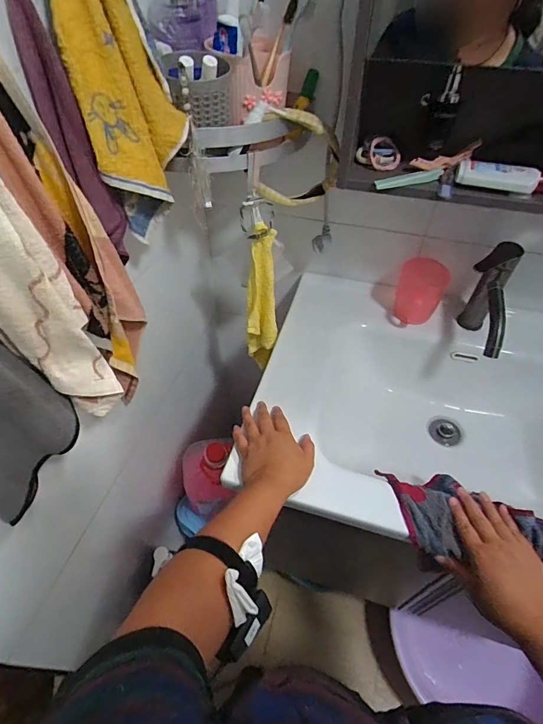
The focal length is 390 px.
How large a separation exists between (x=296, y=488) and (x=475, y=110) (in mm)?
552

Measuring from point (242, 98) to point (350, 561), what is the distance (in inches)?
38.35

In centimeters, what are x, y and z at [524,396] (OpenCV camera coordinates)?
(46.9, 6.4, 71.9)

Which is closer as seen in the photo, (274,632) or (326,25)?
(326,25)

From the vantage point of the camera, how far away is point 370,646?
3.543ft

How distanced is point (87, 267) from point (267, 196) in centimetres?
31.2

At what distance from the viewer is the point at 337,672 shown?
1.11m

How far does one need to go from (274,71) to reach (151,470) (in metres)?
0.84

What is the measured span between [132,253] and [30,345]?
0.984 feet

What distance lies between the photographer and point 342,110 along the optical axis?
1.922 ft

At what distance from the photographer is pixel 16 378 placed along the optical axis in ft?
1.22

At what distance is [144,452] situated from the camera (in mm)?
892

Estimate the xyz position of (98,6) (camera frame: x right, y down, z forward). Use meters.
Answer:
(-0.171, -0.351, 0.383)

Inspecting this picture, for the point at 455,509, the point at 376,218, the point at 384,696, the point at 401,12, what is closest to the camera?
the point at 455,509

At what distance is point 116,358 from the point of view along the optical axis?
569mm

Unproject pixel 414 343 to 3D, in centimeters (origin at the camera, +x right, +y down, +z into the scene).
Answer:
(29.5, -3.8, 80.3)

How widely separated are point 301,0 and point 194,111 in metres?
0.22

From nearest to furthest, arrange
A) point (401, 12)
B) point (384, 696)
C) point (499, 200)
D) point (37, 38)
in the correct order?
point (37, 38)
point (499, 200)
point (401, 12)
point (384, 696)

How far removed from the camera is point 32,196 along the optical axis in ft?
1.29

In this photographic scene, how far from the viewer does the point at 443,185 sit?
1.831 feet

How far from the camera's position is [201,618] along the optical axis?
345mm

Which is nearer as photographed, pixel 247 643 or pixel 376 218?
pixel 247 643

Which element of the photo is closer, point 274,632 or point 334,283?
point 334,283
